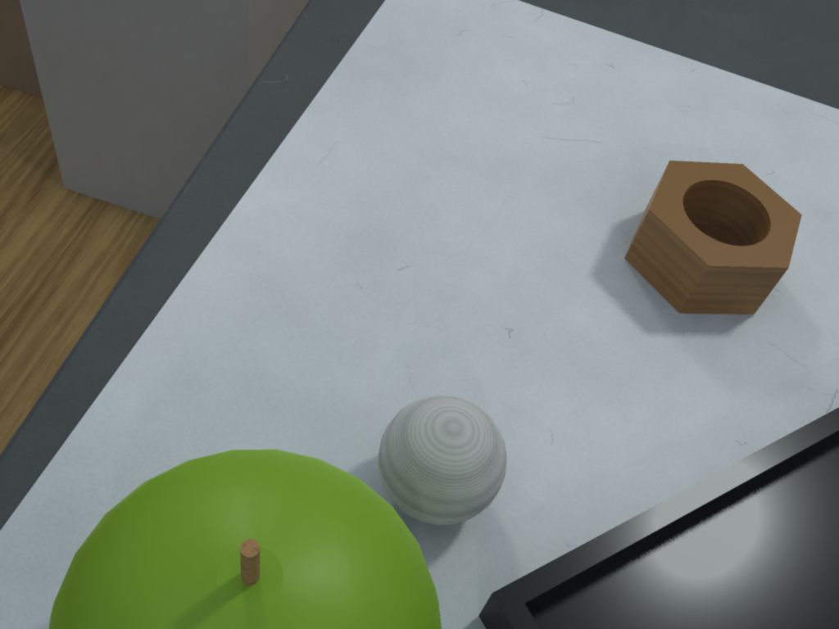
(1) check: width of the ball < 56 mm? Write 1 for yes and 0 for no.
Solution: 1
(2) Who's closer to the camera, the nut or the ball?
Solution: In this photo, of the nut and the ball, the one closer to the camera is the ball.
(3) Planning a pinch grasp on the nut: how wide is it? I need it in millimetres.
Solution: The nut measures 39 mm across.
